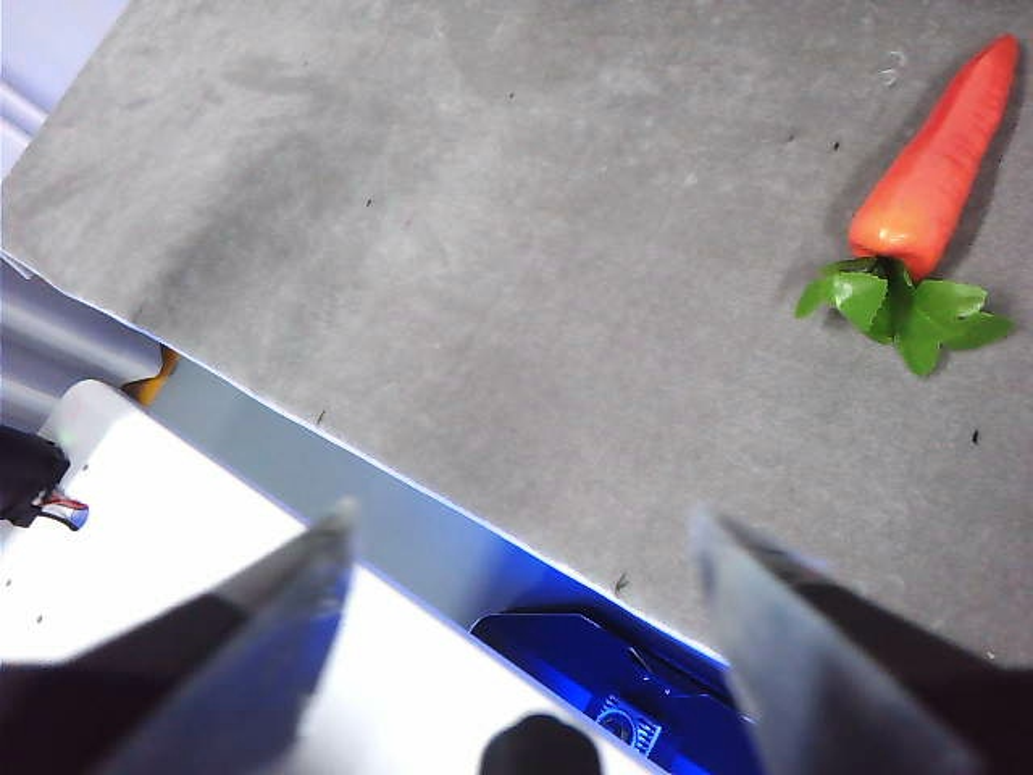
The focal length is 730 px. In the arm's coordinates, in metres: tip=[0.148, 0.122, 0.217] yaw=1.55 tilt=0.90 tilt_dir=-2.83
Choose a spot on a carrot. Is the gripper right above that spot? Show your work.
Carrot: at (906, 222)
Where the gripper would land: (711, 659)
Offset right in the picture ≈ 0.106 m
Offset up in the picture ≈ 0.165 m
Picture right, in the arm's axes = (cos(yaw), sin(yaw)) = (cos(1.55), sin(1.55)) = (0.021, 1.000)
Picture up, in the arm's axes = (-sin(yaw), cos(yaw)) = (-1.000, 0.021)
Move = offset right * picture right + offset up * picture up = 0.106 * (0.021, 1.000) + 0.165 * (-1.000, 0.021) = (-0.163, 0.109) m
Goal = tip + move = (0.148, 0.122) + (-0.163, 0.109) = (-0.015, 0.231) m
Distance to move = sqrt((-0.163)^2 + 0.109^2) = 0.196 m
Lined up (within 0.02 m)? 0.196 >= 0.02, so no
